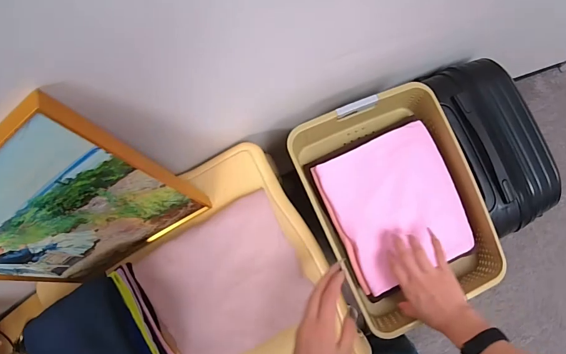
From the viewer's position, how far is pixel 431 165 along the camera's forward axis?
0.604 meters

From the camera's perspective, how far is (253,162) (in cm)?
64.7

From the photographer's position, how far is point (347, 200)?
60.2cm

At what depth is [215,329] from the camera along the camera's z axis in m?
0.601

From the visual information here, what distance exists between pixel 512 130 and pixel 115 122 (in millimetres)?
653

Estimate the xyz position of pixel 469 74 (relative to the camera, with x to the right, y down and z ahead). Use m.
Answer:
(0.349, -0.216, 0.674)

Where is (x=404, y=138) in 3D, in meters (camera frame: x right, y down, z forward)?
(0.197, -0.068, 0.613)

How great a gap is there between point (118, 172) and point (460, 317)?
18.09 inches

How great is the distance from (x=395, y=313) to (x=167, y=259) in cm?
40.6

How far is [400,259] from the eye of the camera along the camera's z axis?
52.2 centimetres

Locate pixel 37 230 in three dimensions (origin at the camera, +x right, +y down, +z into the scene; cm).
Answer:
(-32.1, 4.8, 42.3)

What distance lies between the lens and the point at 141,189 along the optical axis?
0.481 m

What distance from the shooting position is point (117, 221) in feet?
1.726

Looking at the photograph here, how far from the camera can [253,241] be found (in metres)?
0.608

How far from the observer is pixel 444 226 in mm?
589
